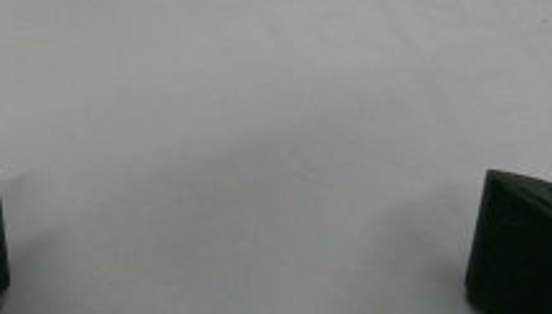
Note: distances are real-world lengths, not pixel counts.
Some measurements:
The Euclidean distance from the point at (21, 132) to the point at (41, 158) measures 1 centimeter.
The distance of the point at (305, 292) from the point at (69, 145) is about 7 centimeters.
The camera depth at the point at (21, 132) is 14 centimeters.
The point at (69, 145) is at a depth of 14 centimeters.
